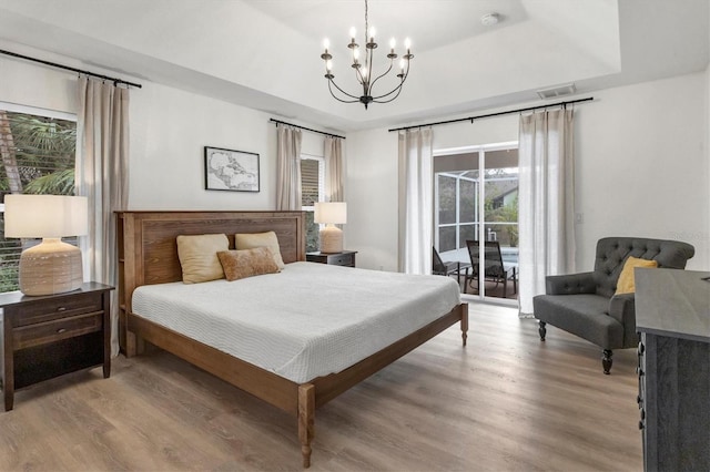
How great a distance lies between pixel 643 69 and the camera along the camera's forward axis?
3463 mm

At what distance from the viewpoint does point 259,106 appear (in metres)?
4.57

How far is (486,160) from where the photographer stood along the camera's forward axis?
16.6 feet

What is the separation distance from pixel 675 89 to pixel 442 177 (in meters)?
2.67

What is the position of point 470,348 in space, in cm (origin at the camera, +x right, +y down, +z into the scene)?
(108, 105, 344)

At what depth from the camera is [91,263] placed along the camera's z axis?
3.21m

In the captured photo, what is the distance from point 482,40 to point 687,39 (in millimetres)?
1871

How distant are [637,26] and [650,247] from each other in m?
1.90

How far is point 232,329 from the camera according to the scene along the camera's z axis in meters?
2.22

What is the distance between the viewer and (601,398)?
8.16 ft

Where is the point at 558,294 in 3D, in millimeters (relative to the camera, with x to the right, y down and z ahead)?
(2020, 578, 3662)

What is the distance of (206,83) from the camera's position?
3768 mm

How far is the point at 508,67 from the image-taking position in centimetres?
412

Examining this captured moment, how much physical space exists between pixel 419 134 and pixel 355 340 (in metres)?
3.87

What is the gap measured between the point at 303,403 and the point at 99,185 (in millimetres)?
2740

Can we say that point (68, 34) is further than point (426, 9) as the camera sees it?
No

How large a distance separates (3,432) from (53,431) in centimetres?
28

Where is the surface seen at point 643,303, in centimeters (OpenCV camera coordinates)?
(105, 24, 134)

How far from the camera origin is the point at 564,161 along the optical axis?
4.21 meters

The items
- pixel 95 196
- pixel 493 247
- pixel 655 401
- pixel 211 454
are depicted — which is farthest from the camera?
pixel 493 247

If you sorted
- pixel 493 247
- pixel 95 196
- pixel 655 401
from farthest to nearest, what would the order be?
pixel 493 247
pixel 95 196
pixel 655 401

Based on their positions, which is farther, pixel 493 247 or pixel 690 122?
pixel 493 247
